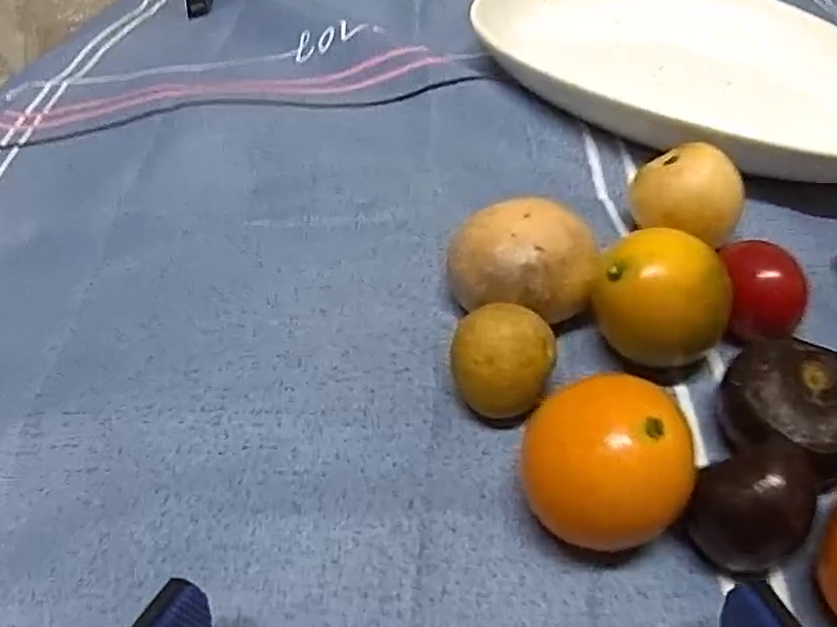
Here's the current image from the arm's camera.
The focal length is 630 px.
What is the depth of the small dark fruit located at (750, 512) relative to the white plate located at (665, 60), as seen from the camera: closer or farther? closer
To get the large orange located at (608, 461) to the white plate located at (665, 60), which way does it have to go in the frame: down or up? up
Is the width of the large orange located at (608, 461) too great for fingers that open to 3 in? no
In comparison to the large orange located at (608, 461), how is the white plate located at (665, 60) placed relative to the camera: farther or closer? farther
